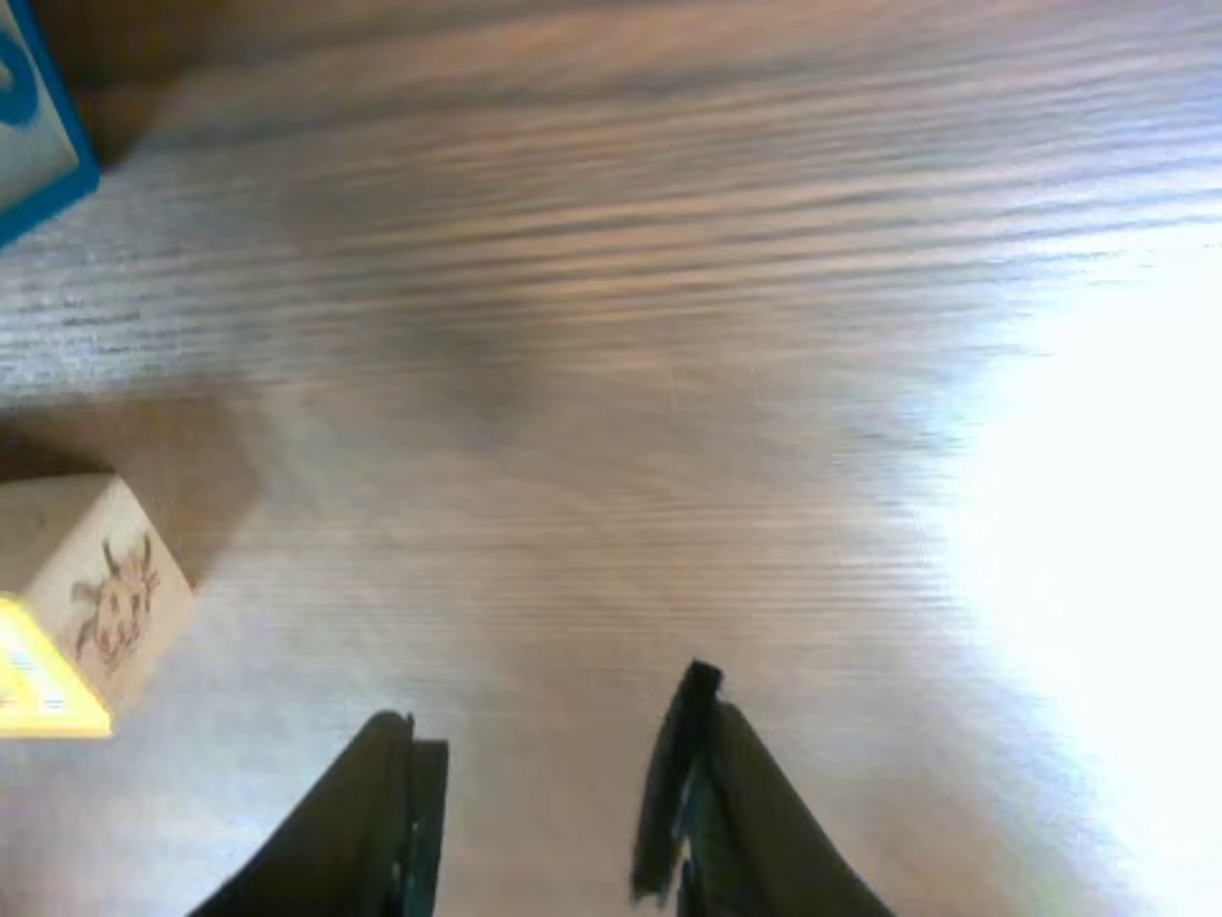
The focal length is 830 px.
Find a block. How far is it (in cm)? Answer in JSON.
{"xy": [24, 625], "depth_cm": 12.1}
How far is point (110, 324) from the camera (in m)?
0.126
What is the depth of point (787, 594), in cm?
13.6
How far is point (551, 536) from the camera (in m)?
0.137
